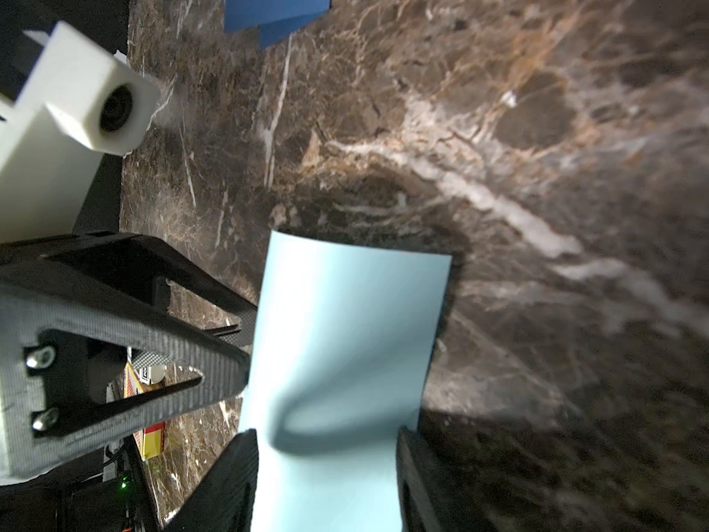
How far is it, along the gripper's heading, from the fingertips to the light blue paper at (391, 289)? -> 1.8 centimeters
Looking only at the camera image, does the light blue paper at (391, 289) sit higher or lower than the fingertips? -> higher
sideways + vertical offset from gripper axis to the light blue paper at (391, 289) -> 2.0 centimeters to the right, 4.3 centimeters up
